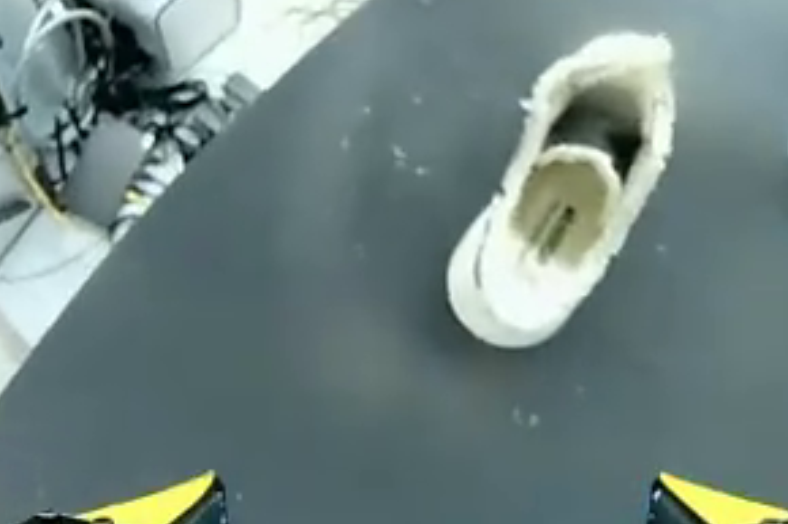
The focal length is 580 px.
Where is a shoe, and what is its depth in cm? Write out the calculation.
Pixel: (582, 175)
Edge pixels: (512, 161), (635, 219)
Span in the image = √((635 - 512)² + (219 - 161)²) = 136 px
Actual span ≈ 7.7 cm
Distance from the camera = focal length × actual span / span in the image = 580 × 7.7 / 136 = 32.8 cm
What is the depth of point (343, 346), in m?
0.328
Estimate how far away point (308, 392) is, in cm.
31.6
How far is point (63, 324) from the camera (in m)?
0.293
